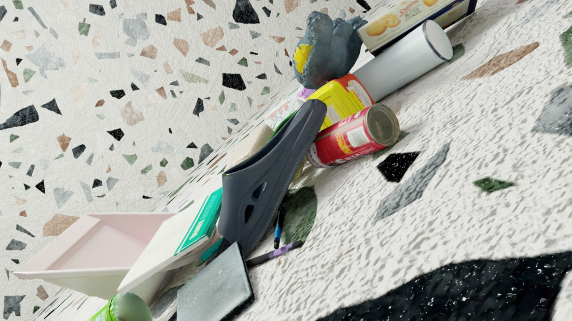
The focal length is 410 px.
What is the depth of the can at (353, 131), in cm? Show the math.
Edges: (307, 159), (397, 118)
Real size ≈ 12.8 cm
Size in pixels = √((397 − 307)² + (159 − 118)²) = 99 px
Depth = focal length × real size / size in pixels = 410 × 12.8 / 99 = 53.0 cm
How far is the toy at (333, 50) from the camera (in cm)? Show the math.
Edges: (337, 18), (315, 89)
Real size ≈ 12.8 cm
Size in pixels = √((337 − 315)² + (89 − 18)²) = 74 px
Depth = focal length × real size / size in pixels = 410 × 12.8 / 74 = 70.9 cm
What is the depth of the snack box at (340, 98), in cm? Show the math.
Edges: (320, 129), (374, 102)
Real size ≈ 9.3 cm
Size in pixels = √((374 − 320)² + (129 − 102)²) = 60 px
Depth = focal length × real size / size in pixels = 410 × 9.3 / 60 = 63.6 cm
